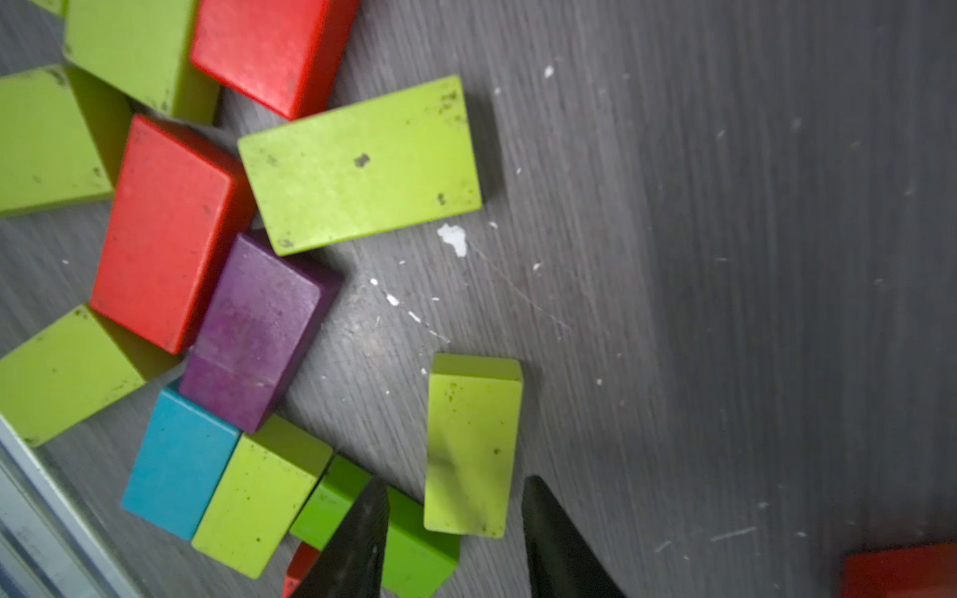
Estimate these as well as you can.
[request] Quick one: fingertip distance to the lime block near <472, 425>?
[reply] 1.9 cm.
